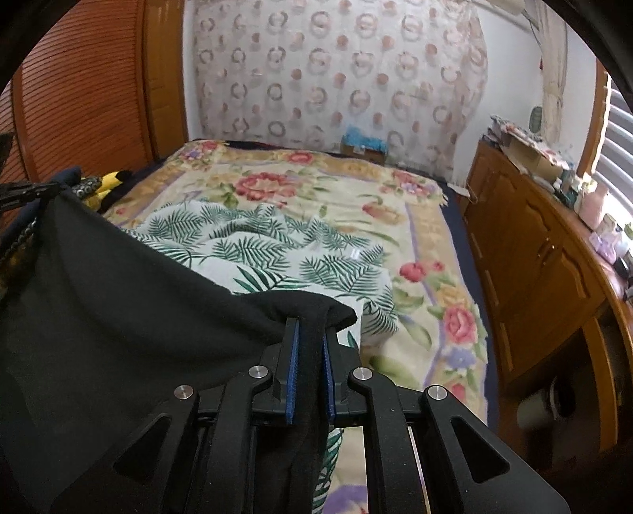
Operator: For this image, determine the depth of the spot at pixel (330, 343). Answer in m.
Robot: 0.098 m
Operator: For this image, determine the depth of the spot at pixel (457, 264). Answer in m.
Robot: 0.672 m
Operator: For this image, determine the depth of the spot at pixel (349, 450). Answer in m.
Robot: 0.307 m
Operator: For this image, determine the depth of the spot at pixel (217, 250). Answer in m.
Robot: 0.511 m
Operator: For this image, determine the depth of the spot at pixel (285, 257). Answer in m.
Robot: 0.547 m
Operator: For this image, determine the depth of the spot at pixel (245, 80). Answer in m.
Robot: 1.482 m
